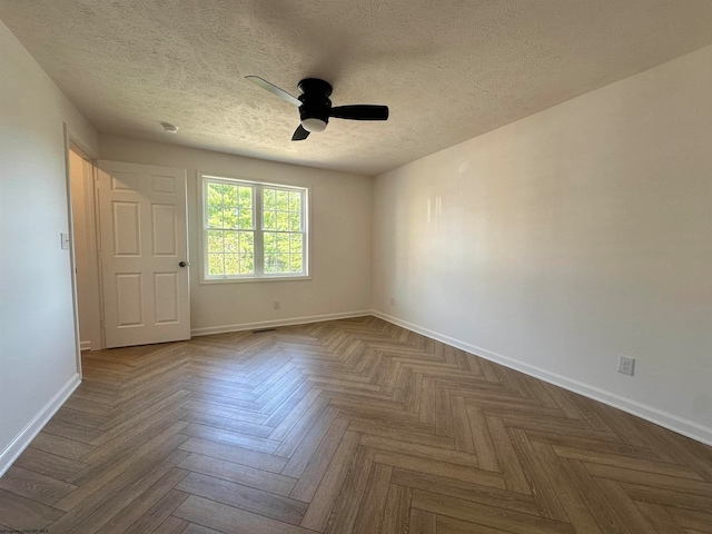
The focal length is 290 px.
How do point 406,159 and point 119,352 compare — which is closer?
point 119,352

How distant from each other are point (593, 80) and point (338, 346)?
10.8ft

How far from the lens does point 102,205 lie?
3.16 meters

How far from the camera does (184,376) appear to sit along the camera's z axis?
2.62 m

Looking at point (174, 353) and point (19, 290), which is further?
point (174, 353)

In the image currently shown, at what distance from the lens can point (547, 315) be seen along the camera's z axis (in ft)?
8.58

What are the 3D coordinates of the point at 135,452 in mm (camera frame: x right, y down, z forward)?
(-1263, 1060, 1665)

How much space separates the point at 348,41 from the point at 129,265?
3.25 m

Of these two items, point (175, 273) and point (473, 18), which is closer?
point (473, 18)

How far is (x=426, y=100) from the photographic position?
243 centimetres

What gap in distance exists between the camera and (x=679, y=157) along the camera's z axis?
1.89 metres

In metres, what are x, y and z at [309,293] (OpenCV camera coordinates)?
(-0.72, 0.41, 4.56)

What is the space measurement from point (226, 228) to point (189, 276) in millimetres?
783

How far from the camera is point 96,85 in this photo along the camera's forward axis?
2223mm

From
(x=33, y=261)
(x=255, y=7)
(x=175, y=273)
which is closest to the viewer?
(x=255, y=7)

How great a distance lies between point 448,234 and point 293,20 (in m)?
2.67

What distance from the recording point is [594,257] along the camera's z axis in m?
2.30

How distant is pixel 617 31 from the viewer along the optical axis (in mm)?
1654

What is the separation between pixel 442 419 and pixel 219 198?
3684 mm

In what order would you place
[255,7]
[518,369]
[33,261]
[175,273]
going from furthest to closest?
1. [175,273]
2. [518,369]
3. [33,261]
4. [255,7]

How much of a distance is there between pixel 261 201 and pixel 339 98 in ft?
7.19

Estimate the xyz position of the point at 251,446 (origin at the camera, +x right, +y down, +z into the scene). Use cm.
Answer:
(-62, 107, 173)

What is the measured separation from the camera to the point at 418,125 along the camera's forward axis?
2902mm
